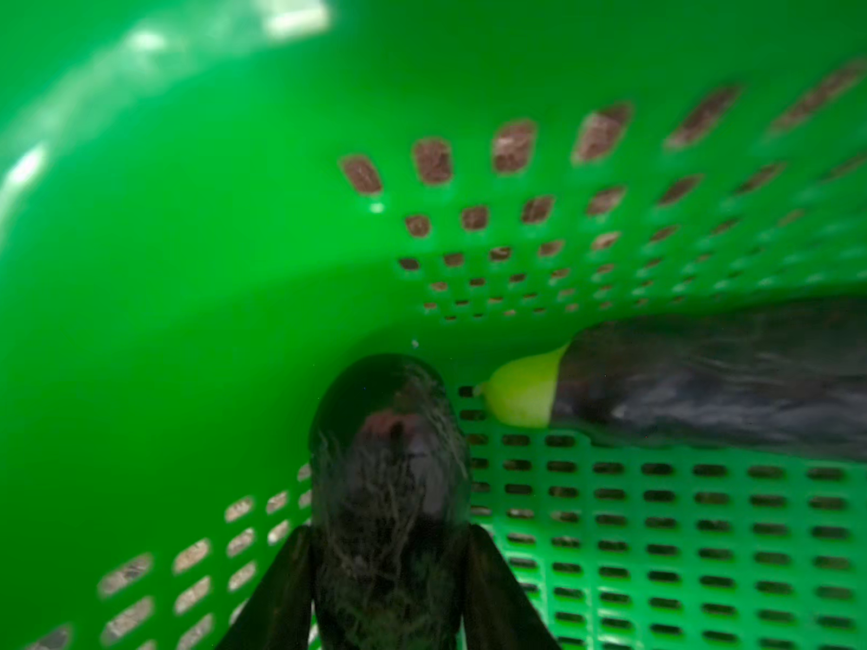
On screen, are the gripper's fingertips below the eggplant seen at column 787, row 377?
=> Yep.
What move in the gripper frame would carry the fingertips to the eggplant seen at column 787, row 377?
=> In gripper coordinates, the offset from the fingertips to the eggplant seen at column 787, row 377 is 88 millimeters to the right, 44 millimeters up and 6 millimeters forward.
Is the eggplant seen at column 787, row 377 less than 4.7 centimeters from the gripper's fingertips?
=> nope
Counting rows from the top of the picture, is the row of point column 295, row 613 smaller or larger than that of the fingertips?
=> The row number is larger for point column 295, row 613.
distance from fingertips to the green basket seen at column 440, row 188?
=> Straight-line range from the fingertips to the green basket seen at column 440, row 188: 82 millimeters.
